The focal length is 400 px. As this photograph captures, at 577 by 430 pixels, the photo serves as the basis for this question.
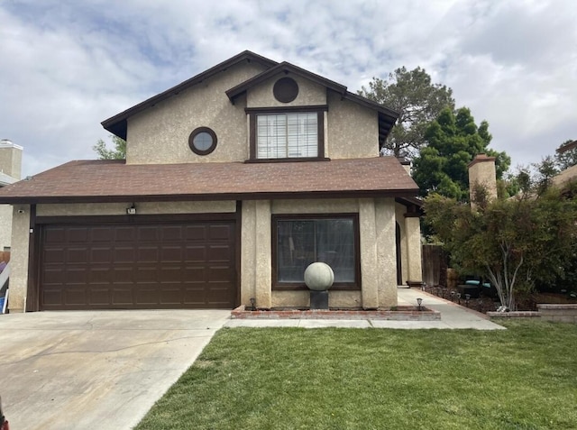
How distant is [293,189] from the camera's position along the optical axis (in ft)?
33.1

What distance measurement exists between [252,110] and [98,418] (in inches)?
375

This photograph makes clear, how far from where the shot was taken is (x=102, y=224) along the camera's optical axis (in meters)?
10.9

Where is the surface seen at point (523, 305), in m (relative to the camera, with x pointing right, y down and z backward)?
(6.03, 2.31, -10.23)

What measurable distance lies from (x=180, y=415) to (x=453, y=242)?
763cm

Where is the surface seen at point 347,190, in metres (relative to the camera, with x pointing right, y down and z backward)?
(1.46, -0.60, -9.87)

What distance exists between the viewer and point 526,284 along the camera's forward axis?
928 centimetres

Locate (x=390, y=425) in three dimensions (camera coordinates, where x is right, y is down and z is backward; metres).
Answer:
(1.03, 2.13, -4.02)

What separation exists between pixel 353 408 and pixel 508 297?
6.72 m

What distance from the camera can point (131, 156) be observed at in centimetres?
1291

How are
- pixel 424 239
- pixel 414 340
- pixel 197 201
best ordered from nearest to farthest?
1. pixel 414 340
2. pixel 197 201
3. pixel 424 239

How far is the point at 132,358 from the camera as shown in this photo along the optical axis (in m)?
6.50

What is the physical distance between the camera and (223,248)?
10.7m

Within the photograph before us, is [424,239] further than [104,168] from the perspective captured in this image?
Yes

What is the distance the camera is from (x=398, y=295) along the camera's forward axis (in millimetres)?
13016

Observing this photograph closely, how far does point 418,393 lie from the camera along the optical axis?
478 centimetres

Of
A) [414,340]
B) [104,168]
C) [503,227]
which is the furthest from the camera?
[104,168]

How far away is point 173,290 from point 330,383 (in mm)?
6585

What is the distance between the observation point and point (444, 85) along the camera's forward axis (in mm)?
34312

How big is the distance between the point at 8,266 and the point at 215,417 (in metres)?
9.66

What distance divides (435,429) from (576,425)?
1471 mm

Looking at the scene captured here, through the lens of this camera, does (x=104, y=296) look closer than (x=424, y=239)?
Yes
